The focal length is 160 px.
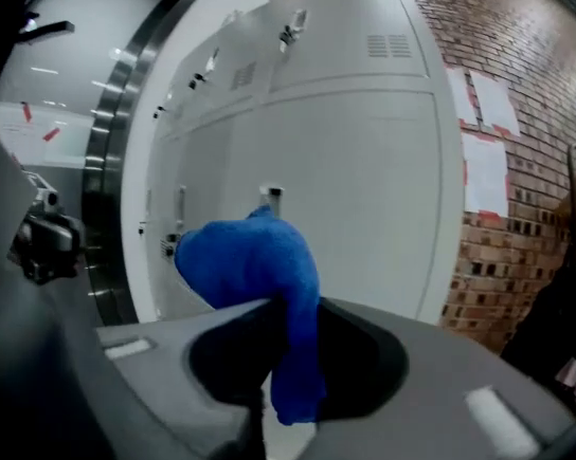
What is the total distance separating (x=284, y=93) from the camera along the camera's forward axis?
0.714 ft

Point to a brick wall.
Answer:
(511, 172)

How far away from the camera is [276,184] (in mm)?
237

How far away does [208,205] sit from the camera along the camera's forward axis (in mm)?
323

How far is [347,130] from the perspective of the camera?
0.18 metres

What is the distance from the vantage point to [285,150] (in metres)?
0.23

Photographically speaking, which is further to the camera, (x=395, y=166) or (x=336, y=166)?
(x=336, y=166)

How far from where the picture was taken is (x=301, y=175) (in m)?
0.22

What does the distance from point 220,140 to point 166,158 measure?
0.29 metres

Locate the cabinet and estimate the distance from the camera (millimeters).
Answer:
[353, 150], 180 millimeters

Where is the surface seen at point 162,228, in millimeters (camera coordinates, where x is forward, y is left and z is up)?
(456, 410, -2)

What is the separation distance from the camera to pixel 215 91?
0.996ft

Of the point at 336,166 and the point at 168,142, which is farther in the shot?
the point at 168,142

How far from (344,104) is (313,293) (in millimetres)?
238

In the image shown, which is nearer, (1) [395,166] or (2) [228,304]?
(2) [228,304]

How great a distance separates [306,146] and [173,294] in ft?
1.95

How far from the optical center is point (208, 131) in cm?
31.5

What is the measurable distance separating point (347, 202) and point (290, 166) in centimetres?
9.9

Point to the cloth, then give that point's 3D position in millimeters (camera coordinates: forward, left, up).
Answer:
[246,257], at (99, 26, -17)

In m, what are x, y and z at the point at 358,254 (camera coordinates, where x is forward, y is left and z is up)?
(0.190, -0.088, -0.032)
